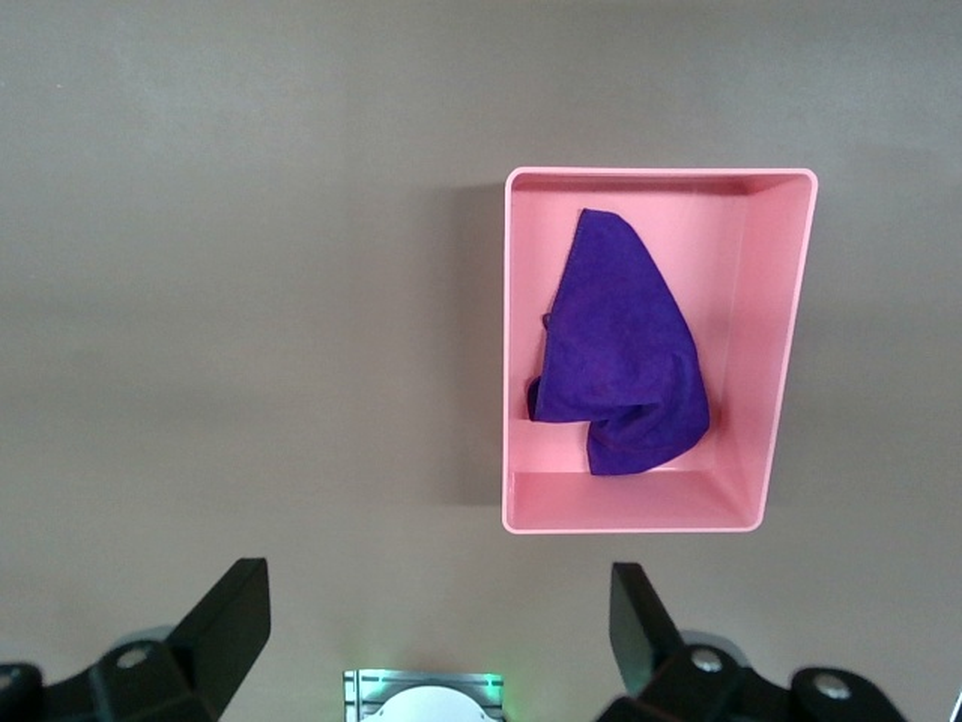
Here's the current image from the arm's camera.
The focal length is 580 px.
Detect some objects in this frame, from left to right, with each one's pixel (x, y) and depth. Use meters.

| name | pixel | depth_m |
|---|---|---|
| purple cloth | [621, 354] | 0.543 |
| pink plastic bin | [731, 245] | 0.553 |

